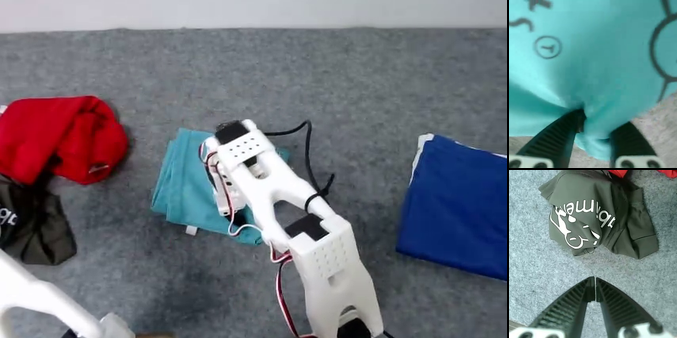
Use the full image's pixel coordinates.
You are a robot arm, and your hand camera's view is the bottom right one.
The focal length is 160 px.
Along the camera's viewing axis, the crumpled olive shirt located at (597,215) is 0.16 m out.
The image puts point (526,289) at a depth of 0.32 m.
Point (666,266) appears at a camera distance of 0.23 m.
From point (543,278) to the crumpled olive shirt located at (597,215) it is 0.19 m.
